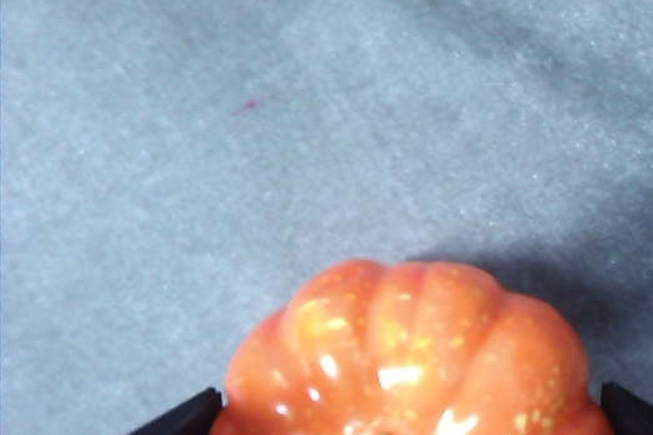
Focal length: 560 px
the pumpkin camera depth: 3.7 inches
